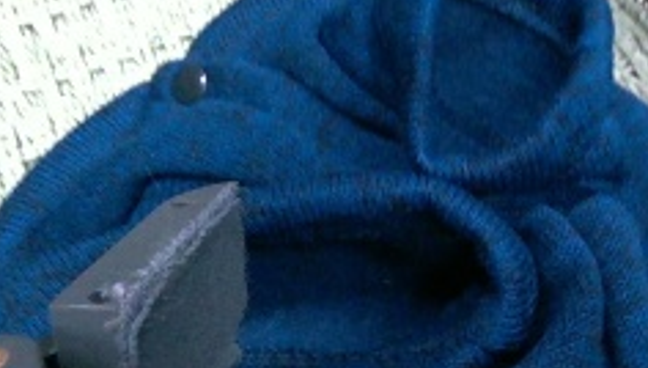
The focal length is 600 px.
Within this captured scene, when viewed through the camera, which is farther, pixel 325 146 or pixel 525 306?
pixel 325 146

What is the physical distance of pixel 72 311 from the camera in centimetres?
6.7

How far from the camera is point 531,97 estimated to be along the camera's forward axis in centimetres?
14.9

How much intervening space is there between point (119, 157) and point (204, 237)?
82mm

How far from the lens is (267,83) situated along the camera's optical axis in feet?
0.513

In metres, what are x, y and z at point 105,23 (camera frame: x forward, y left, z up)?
(0.222, 0.075, 0.056)

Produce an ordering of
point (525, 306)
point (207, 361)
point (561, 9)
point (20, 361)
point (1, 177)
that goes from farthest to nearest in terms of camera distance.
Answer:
point (1, 177) > point (561, 9) > point (525, 306) > point (207, 361) > point (20, 361)

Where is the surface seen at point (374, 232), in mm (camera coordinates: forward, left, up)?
(139, -12, -11)

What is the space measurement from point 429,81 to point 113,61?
119 mm

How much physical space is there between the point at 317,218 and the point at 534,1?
81 mm

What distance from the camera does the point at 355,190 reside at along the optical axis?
0.442 feet

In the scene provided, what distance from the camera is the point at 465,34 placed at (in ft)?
0.517

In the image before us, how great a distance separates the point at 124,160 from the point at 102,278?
0.089 metres

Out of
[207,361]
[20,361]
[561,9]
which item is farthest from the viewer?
[561,9]

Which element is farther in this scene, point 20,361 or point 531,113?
point 531,113

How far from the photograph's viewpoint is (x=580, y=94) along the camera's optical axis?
0.423ft

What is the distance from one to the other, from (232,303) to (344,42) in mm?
89

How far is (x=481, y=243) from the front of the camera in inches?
4.98

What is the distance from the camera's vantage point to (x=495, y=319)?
0.122 meters

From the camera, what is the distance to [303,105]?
0.155 meters

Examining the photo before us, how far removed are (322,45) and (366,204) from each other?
5.1cm

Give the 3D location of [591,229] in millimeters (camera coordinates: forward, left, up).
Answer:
(129, -61, -10)

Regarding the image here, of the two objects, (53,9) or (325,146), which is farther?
(53,9)
